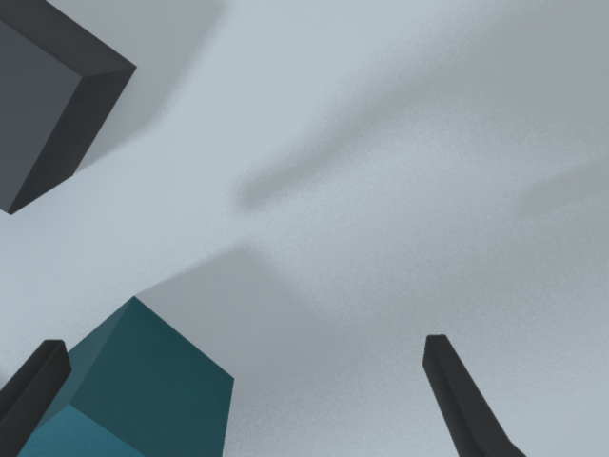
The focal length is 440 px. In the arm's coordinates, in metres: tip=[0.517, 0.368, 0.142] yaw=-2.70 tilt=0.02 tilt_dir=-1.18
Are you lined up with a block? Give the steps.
Block: at (136, 394)
Going straight down, the gripper lands at: (260, 258)
Offset right in the picture ≈ -0.035 m
Offset up in the picture ≈ -0.025 m
Picture right, in the arm's axes = (cos(yaw), sin(yaw)) = (cos(-2.70), sin(-2.70)) = (-0.904, -0.427)
Picture up, in the arm's axes = (-sin(yaw), cos(yaw)) = (0.427, -0.904)
Move = offset right × picture right + offset up × picture up = -0.035 × (-0.904, -0.427) + (-0.025) × (0.427, -0.904) = (0.021, 0.038) m
Target = tip + move = (0.517, 0.368) + (0.021, 0.038) = (0.538, 0.406) m
Distance to move = √(0.021² + 0.038²) = 0.043 m
Lined up (within 0.02 m)? 0.043 ≥ 0.02, so no
